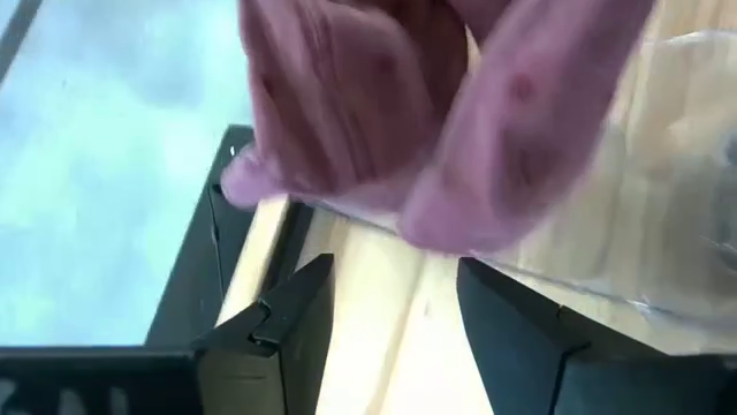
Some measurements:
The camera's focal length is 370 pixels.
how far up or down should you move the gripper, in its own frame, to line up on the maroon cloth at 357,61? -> 0.061 m up.
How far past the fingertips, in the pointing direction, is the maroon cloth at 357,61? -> Approximately 0.065 m.
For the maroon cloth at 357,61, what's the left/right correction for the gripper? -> 0.016 m left.
